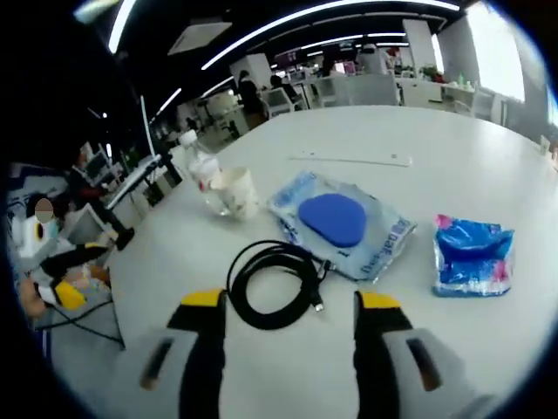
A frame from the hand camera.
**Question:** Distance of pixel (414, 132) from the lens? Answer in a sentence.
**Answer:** Pixel (414, 132) sits about 39.9 centimeters away.

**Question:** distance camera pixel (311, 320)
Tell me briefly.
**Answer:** Close to 16.1 centimeters.

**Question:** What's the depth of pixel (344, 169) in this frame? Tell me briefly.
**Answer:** 34.6 centimeters from the camera.

